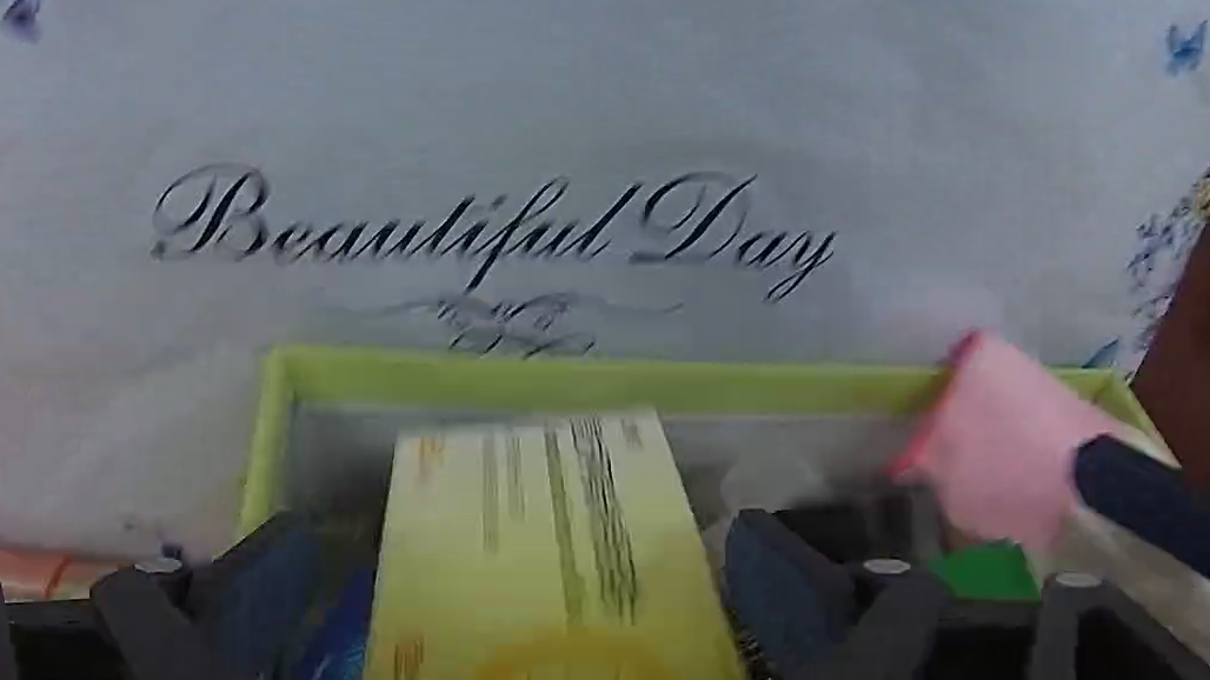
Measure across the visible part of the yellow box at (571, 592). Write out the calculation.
Actual size ≈ 5.3 cm
Endpoints: (377, 577), (720, 605)
Size in pixels = √((720 - 377)² + (605 - 577)²) = 344 px
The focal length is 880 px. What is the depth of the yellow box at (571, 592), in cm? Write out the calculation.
Distance = focal length · actual size / size in pixels = 880 · 5.3 / 344 = 13.6 cm
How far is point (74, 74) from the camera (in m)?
0.17
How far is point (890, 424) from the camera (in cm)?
24.8
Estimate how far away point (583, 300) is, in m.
0.22
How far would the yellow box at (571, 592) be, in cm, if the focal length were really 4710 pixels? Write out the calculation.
Distance = focal length · actual size / size in pixels = 4710 · 5.3 / 344 = 72.6 cm
